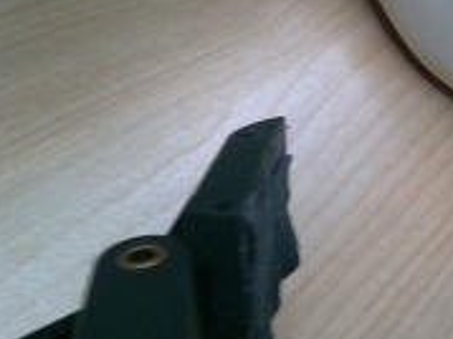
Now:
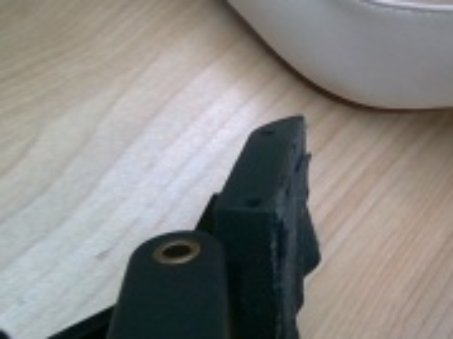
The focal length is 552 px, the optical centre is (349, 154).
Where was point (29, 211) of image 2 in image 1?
hidden
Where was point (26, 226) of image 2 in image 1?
hidden
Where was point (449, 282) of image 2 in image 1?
out of view
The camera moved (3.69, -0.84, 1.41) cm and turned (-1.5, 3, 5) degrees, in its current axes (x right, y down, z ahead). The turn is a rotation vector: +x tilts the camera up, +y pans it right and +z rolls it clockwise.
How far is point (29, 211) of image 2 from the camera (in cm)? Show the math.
In image 1: hidden, so can't triangulate
Depth by eye ≈ 13.4 cm
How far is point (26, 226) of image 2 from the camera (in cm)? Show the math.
In image 1: hidden, so can't triangulate
Depth by eye ≈ 13.3 cm
